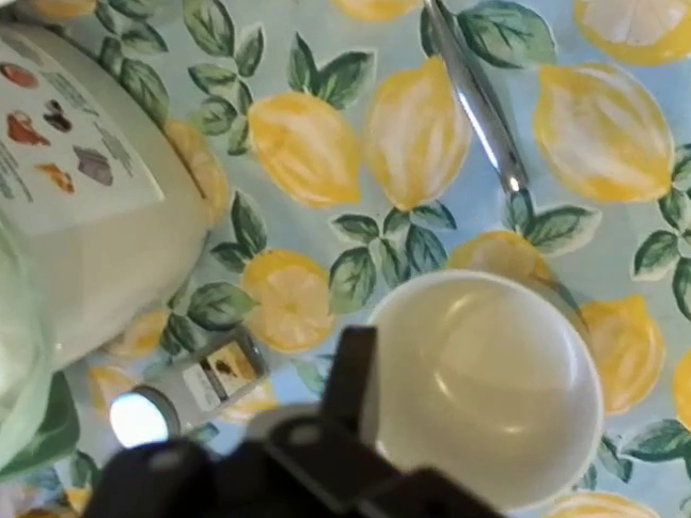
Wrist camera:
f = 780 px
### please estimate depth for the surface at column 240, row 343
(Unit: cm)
Roughly 56.6 cm.

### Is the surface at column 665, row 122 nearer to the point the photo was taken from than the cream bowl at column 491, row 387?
Yes.

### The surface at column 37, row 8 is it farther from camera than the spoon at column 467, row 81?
Yes.

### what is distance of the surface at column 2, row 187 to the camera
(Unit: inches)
Roughly 16.7 in.

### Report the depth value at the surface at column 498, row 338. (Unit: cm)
Roughly 46.8 cm.

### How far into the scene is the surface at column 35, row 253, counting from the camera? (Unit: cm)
Roughly 41.9 cm.

